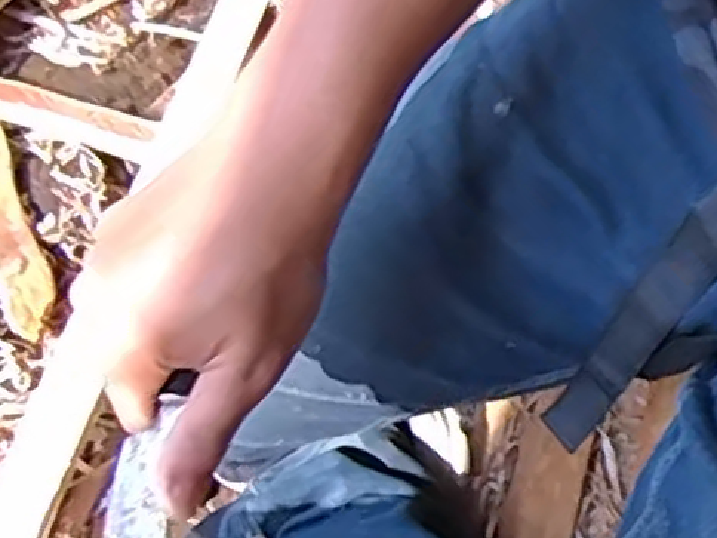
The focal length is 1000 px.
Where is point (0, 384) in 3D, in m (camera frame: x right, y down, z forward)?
(-0.358, 0.116, 1.030)

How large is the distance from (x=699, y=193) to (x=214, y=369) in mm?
189

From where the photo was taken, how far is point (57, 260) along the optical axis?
1.085m

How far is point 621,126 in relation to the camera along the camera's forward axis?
403 millimetres

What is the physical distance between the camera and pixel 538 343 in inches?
17.52

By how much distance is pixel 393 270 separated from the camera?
440mm

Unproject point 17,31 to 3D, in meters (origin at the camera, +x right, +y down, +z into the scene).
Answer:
(-0.407, -0.283, 1.232)

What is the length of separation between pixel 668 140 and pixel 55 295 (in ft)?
2.594

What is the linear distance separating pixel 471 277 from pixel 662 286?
84 mm

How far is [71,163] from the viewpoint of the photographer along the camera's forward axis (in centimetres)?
112.0

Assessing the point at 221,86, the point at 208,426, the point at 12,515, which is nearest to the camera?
the point at 208,426

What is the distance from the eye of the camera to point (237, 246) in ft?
1.084

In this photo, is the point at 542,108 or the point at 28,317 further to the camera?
the point at 28,317

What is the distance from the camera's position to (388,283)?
17.34 inches

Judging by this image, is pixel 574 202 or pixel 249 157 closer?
pixel 249 157

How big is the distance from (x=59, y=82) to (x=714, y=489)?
40.14 inches

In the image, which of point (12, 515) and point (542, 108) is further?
point (12, 515)

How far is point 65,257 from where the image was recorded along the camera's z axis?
1.091m

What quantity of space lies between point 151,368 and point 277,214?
6.5 cm

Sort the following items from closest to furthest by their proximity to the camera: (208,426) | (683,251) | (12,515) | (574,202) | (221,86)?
(208,426)
(683,251)
(574,202)
(12,515)
(221,86)

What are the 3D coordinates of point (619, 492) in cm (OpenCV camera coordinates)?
(15.7, 13.5, 58.9)

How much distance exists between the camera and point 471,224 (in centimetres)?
43.0

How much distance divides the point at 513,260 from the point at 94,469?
666 mm
